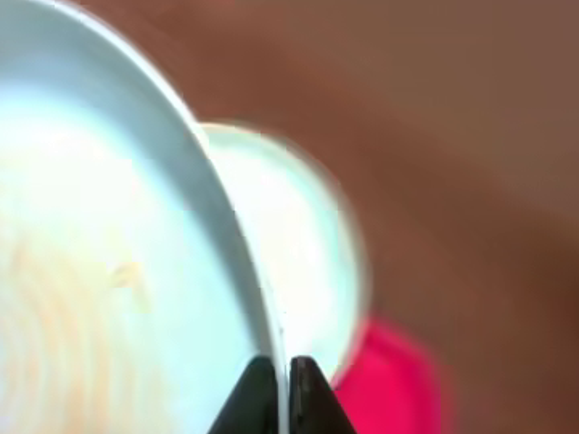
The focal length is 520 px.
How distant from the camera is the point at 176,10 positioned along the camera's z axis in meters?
0.415

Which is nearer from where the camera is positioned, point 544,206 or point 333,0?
point 333,0

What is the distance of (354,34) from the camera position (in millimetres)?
474

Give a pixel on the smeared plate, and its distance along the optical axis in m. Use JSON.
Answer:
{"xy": [13, 272], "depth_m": 0.123}

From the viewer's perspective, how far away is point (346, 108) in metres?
0.475

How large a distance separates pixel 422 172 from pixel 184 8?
0.259 metres

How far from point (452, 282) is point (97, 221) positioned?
0.385 metres

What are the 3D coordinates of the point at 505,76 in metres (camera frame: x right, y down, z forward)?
(0.196, -0.128, 0.468)

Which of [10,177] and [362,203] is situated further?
[362,203]

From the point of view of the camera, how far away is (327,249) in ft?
1.133

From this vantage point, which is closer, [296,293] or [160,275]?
[160,275]

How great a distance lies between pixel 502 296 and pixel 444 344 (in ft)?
0.324

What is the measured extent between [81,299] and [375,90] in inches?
17.16

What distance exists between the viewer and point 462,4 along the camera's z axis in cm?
42.5

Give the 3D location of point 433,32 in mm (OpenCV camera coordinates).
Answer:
(126, -162, 452)

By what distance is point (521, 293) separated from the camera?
497 millimetres

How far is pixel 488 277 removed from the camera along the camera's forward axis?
18.85 inches

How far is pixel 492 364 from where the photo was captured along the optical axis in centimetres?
43.6
